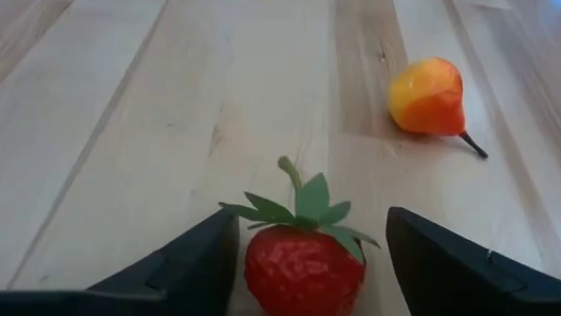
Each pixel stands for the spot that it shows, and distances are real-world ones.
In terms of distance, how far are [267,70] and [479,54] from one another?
4.93 inches

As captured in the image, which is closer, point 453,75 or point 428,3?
point 453,75

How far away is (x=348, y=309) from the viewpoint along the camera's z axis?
89 millimetres

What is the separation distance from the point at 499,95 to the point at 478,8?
3.55 inches

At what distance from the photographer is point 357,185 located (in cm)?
12.7

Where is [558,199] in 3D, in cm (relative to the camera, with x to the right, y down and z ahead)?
(11.3, 1.7, 13.5)

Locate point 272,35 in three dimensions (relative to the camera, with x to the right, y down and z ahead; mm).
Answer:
(-4, -64, 179)

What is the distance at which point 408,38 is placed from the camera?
193 millimetres

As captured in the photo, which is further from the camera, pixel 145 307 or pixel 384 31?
pixel 384 31

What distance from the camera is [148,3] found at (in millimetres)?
183

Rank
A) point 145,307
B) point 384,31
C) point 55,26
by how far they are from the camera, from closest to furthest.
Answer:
point 145,307 < point 55,26 < point 384,31

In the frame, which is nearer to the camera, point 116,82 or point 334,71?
point 116,82

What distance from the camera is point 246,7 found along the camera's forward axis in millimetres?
192

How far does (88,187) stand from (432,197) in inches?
4.82

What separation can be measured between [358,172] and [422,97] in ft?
0.123

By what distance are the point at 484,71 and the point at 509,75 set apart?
1.4 cm

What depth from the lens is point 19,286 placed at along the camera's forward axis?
0.094m

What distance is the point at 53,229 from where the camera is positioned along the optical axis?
0.104 metres

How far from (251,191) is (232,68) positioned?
0.222 ft

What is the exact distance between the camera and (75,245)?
0.102 meters

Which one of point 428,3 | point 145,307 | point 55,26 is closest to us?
point 145,307

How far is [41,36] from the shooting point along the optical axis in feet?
0.518

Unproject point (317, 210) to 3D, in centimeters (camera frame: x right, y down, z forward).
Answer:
(1.2, 1.7, 10.9)
